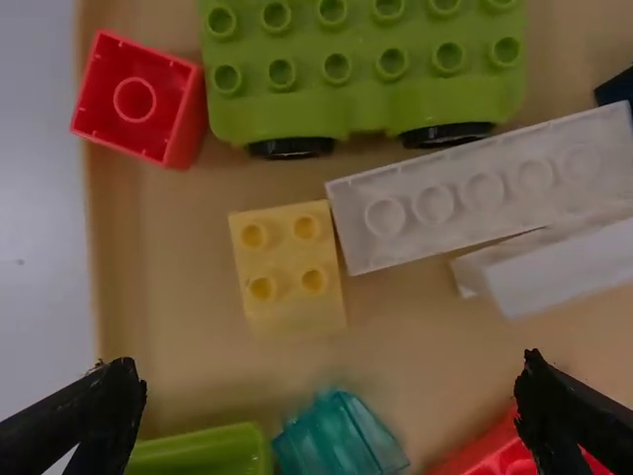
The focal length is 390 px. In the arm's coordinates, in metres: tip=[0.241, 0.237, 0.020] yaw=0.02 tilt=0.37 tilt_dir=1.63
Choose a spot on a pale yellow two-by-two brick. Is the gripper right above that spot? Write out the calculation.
Pale yellow two-by-two brick: pixel (289, 266)
Where the gripper would land: (327, 336)
Gap right in the picture ≈ -0.013 m
Gap up in the picture ≈ 0.024 m
Picture right, in the arm's axes = (cos(yaw), sin(yaw)) = (cos(0.02), sin(0.02)) = (1.000, 0.020)
Picture up, in the arm's axes = (-sin(yaw), cos(yaw)) = (-0.020, 1.000)
Move = gap right × picture right + gap up × picture up = -0.013 × (1.000, 0.020) + 0.024 × (-0.020, 1.000) = (-0.013, 0.024) m
Goal = tip + move = (0.241, 0.237) + (-0.013, 0.024) = (0.228, 0.261) m
Distance to move = √((-0.013)² + 0.024²) = 0.027 m
Lined up (within 0.02 m)? 0.027 ≥ 0.02, so no
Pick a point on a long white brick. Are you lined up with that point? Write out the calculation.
Long white brick: pixel (474, 187)
Where the gripper would land: (327, 336)
Gap right in the picture ≈ 0.048 m
Gap up in the picture ≈ 0.049 m
Picture right, in the arm's axes = (cos(yaw), sin(yaw)) = (cos(0.02), sin(0.02)) = (1.000, 0.020)
Picture up, in the arm's axes = (-sin(yaw), cos(yaw)) = (-0.020, 1.000)
Move = gap right × picture right + gap up × picture up = 0.048 × (1.000, 0.020) + 0.049 × (-0.020, 1.000) = (0.047, 0.050) m
Goal = tip + move = (0.241, 0.237) + (0.047, 0.050) = (0.288, 0.287) m
Distance to move = √(0.047² + 0.050²) = 0.069 m
Lined up (within 0.02 m)? 0.069 ≥ 0.02, so no
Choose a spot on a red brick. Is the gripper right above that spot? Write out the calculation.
Red brick: pixel (138, 100)
Where the gripper would land: (327, 336)
Gap right in the picture ≈ -0.061 m
Gap up in the picture ≈ 0.077 m
Picture right, in the arm's axes = (cos(yaw), sin(yaw)) = (cos(0.02), sin(0.02)) = (1.000, 0.020)
Picture up, in the arm's axes = (-sin(yaw), cos(yaw)) = (-0.020, 1.000)
Move = gap right × picture right + gap up × picture up = -0.061 × (1.000, 0.020) + 0.077 × (-0.020, 1.000) = (-0.063, 0.076) m
Goal = tip + move = (0.241, 0.237) + (-0.063, 0.076) = (0.178, 0.313) m
Distance to move = √((-0.063)² + 0.076²) = 0.099 m
Lined up (within 0.02 m)? 0.099 ≥ 0.02, so no
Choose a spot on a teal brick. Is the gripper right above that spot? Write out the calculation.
Teal brick: pixel (342, 435)
Where the gripper would land: (327, 336)
Gap right in the picture ≈ 0.005 m
Gap up in the picture ≈ -0.040 m
Picture right, in the arm's axes = (cos(yaw), sin(yaw)) = (cos(0.02), sin(0.02)) = (1.000, 0.020)
Picture up, in the arm's axes = (-sin(yaw), cos(yaw)) = (-0.020, 1.000)
Move = gap right × picture right + gap up × picture up = 0.005 × (1.000, 0.020) + (-0.040) × (-0.020, 1.000) = (0.006, -0.040) m
Goal = tip + move = (0.241, 0.237) + (0.006, -0.040) = (0.247, 0.197) m
Distance to move = √(0.006² + (-0.040)²) = 0.040 m
Lined up (within 0.02 m)? 0.040 ≥ 0.02, so no
